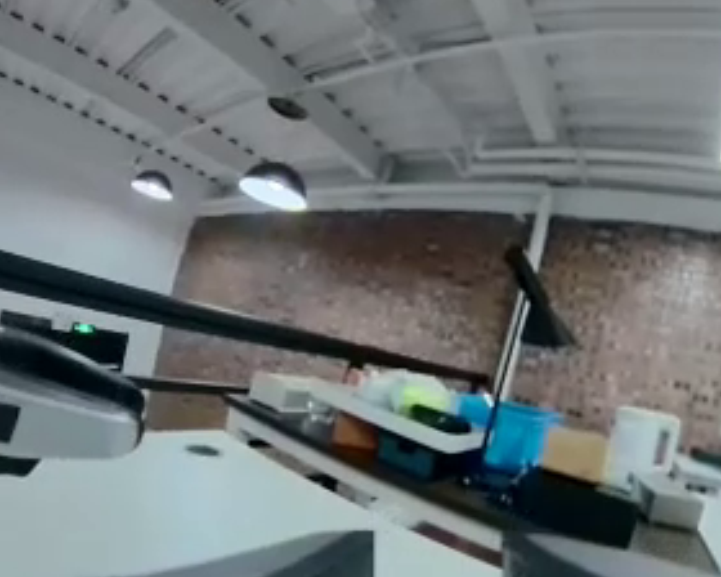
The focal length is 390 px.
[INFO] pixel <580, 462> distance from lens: 54.1 cm
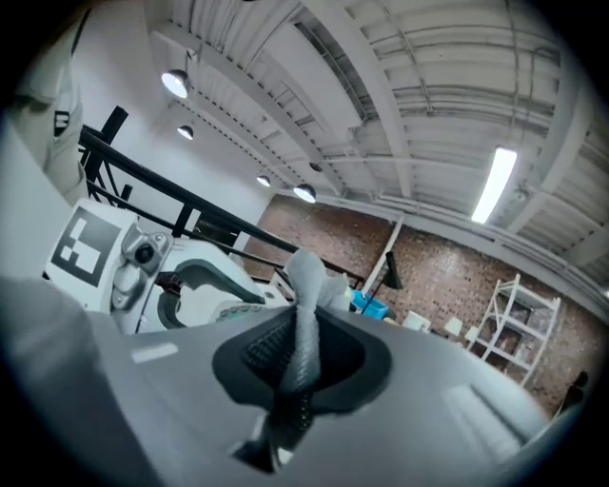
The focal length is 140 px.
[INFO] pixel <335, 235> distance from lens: 364.5 cm
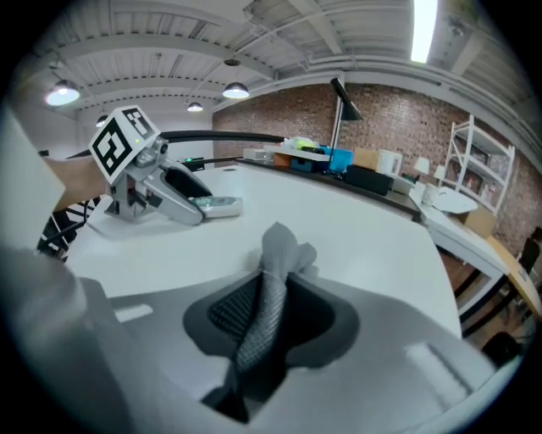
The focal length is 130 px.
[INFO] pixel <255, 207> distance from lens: 24.4 cm
